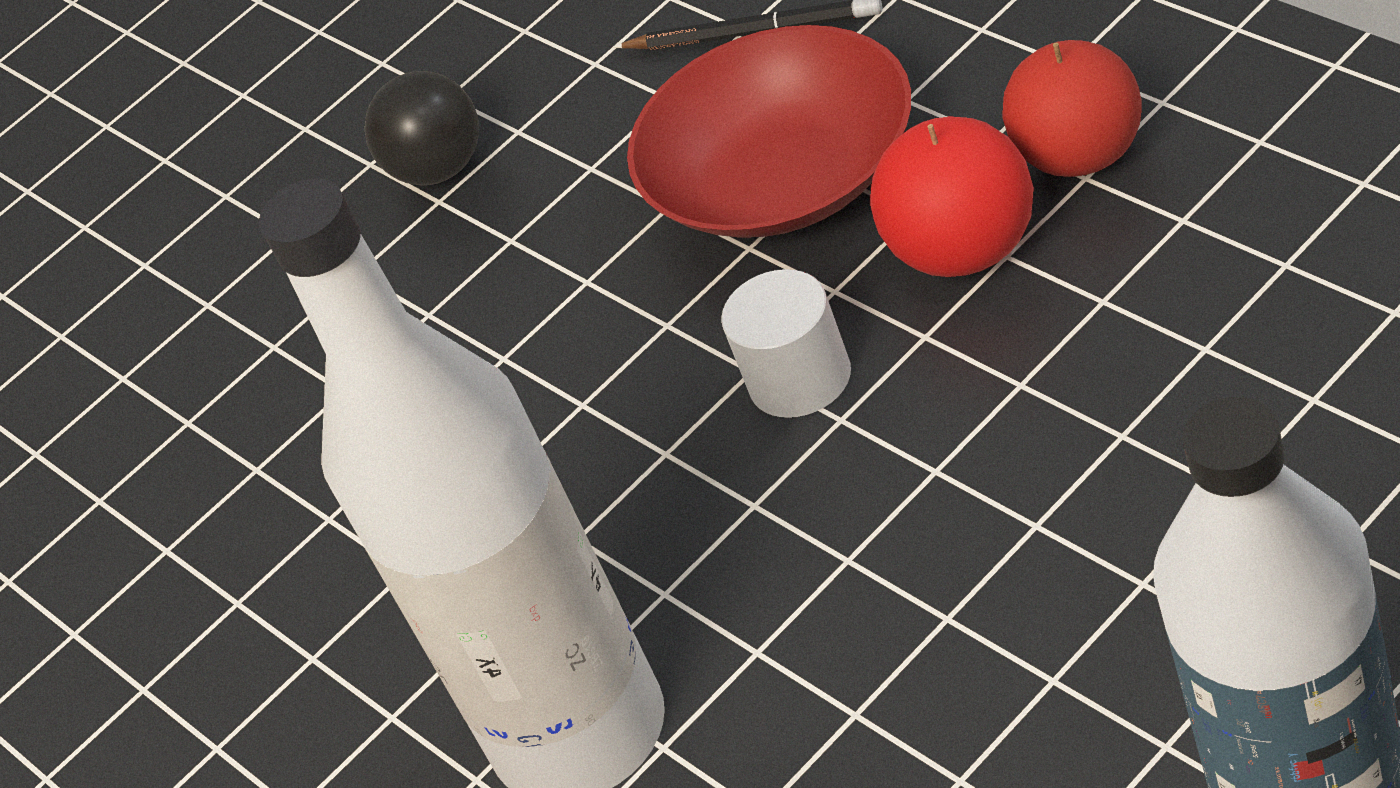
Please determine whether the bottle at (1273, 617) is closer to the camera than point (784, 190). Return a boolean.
true
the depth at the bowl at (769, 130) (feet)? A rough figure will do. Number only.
4
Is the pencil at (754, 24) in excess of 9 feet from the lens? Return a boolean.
false
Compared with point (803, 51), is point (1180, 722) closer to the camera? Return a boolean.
true
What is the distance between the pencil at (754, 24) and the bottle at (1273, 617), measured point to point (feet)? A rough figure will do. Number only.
2
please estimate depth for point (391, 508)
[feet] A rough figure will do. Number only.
3
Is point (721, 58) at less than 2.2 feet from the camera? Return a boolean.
false
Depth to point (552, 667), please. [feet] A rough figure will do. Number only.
4
